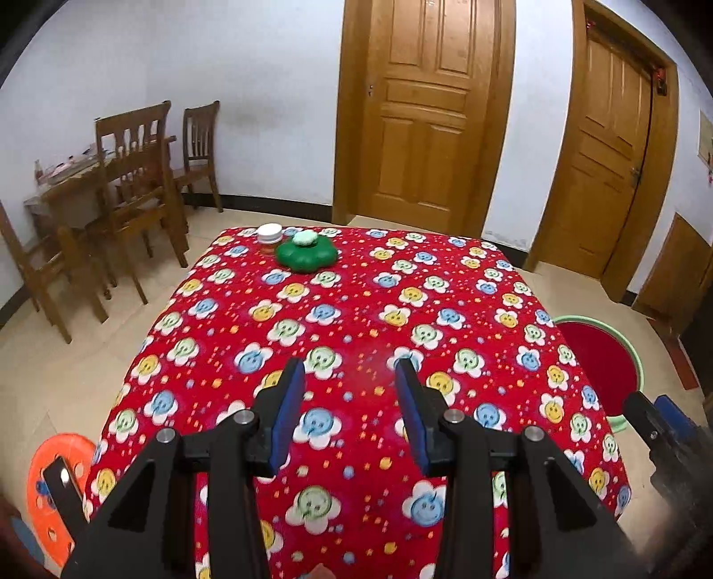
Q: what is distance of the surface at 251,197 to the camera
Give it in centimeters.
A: 191.8 cm, roughly.
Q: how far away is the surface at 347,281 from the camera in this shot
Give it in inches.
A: Somewhere near 15.1 in.
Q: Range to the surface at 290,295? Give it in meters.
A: Its depth is about 0.354 m.
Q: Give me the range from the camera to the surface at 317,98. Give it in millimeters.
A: Roughly 1350 mm from the viewpoint.
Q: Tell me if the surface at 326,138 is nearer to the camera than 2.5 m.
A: yes
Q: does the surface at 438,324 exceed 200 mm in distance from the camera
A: yes
